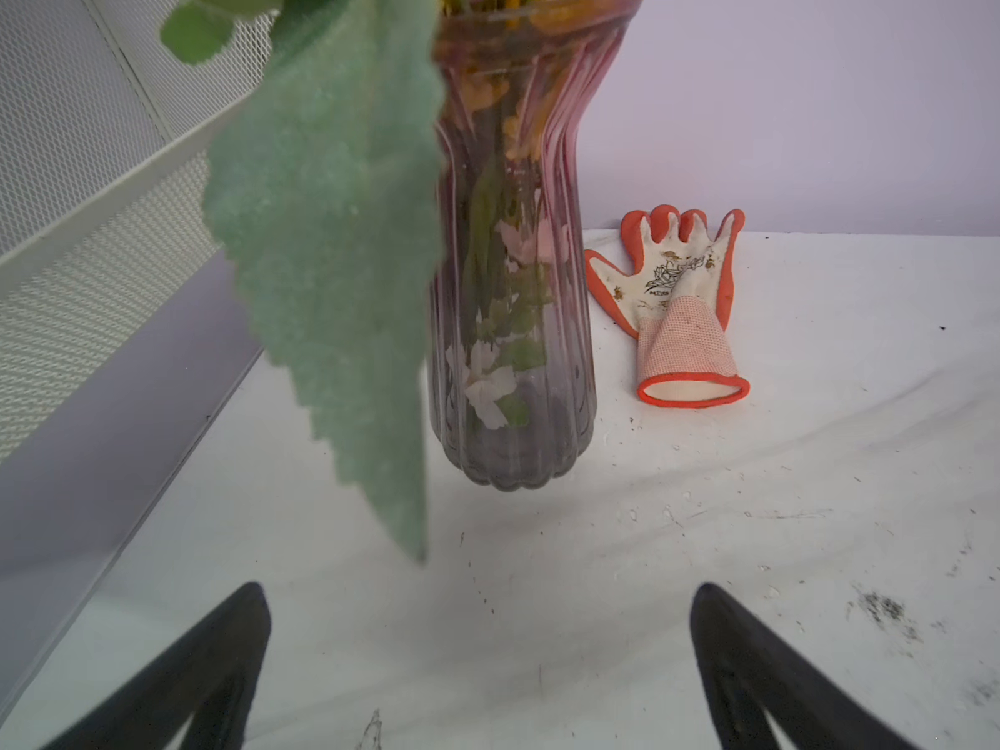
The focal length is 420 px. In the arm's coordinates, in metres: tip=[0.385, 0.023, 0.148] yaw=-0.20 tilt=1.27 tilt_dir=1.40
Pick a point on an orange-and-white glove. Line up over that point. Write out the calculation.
Orange-and-white glove: pixel (683, 305)
Where the gripper would land: (513, 714)
Gap right in the image ≈ 0.138 m
Gap up in the image ≈ 0.218 m
Image right, in the arm's axes = (cos(yaw), sin(yaw)) = (cos(-0.20), sin(-0.20)) = (0.980, -0.199)
Image up, in the arm's axes = (-sin(yaw), cos(yaw)) = (0.199, 0.980)
Move = gap right × image right + gap up × image up = 0.138 × (0.980, -0.199) + 0.218 × (0.199, 0.980) = (0.179, 0.186) m
Target = tip + move = (0.385, 0.023) + (0.179, 0.186) = (0.564, 0.209) m
Length of the move = √(0.179² + 0.186²) = 0.258 m
Lined up before moving (within 0.02 m)? 0.258 ≥ 0.02, so no
